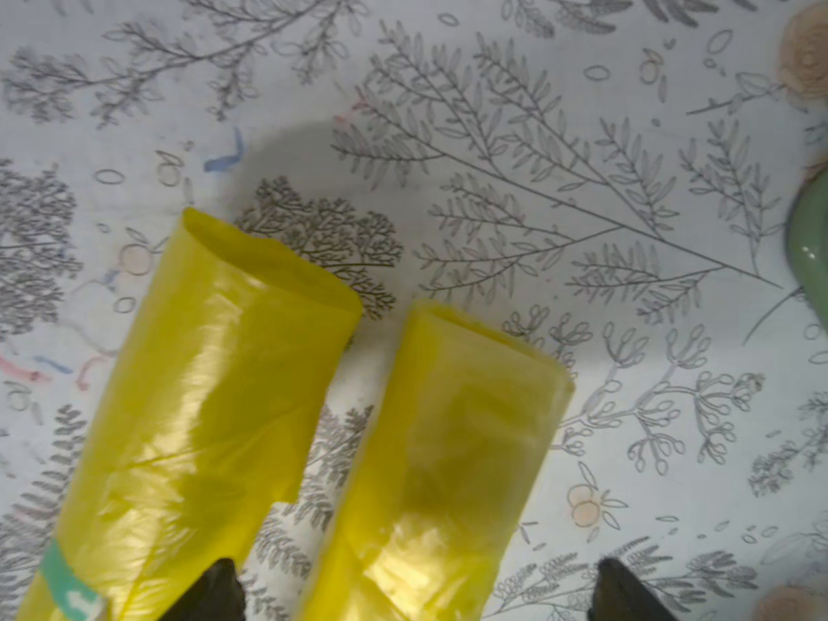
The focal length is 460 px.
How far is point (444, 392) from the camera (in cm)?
10.8
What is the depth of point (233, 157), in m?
0.134
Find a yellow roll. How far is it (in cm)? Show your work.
Position in the image: (201, 434)
Endpoints: (80, 462), (257, 531)
Size in the image = √((257 - 80)² + (531 - 462)²) = 190 px
Real size ≈ 4.5 cm
Distance from the camera = focal length × real size / size in the image = 460 × 4.5 / 190 = 10.9 cm
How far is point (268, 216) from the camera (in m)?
0.138
